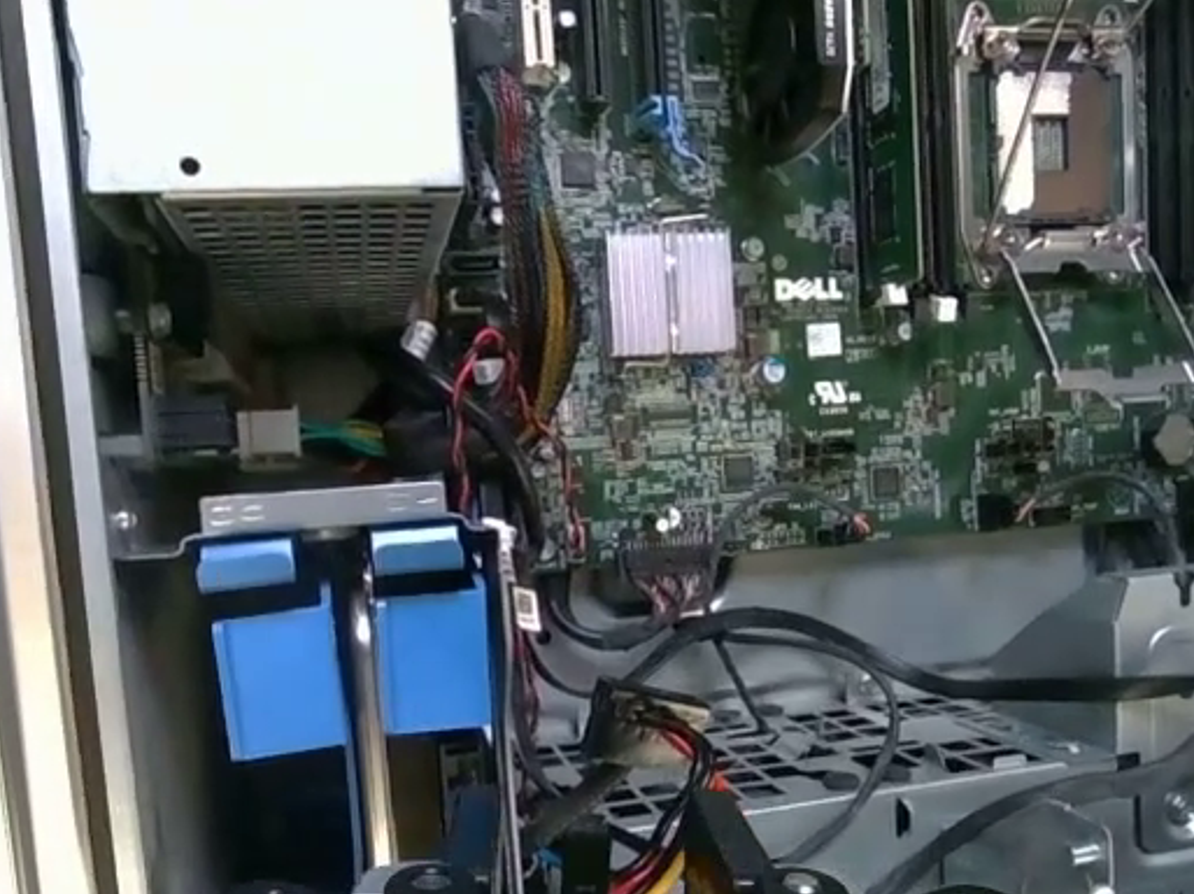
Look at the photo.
In reality, the small silver heatsink located at (671, 275) is 4.6 centimetres wide.
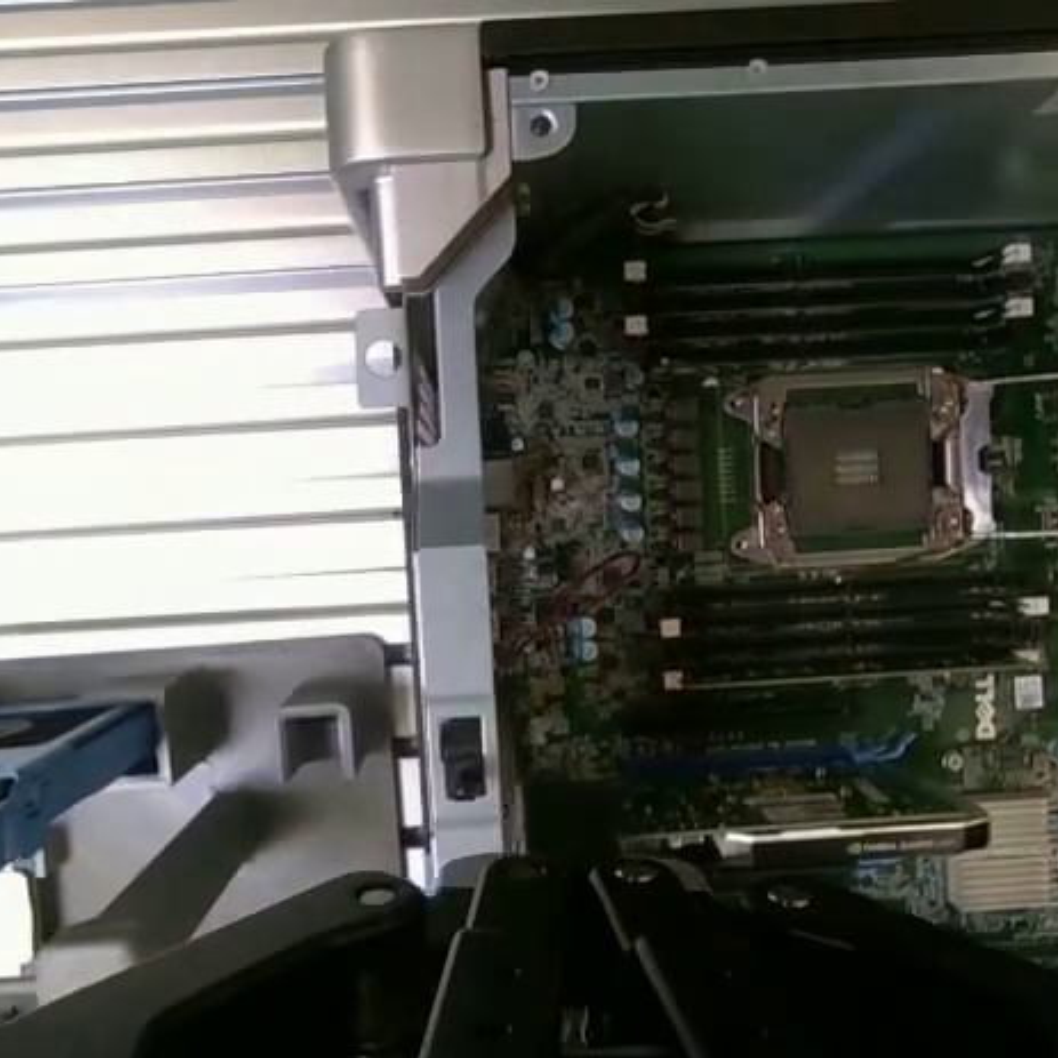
In reality, the small square chip located at (855, 455) is 5.7 centimetres wide.
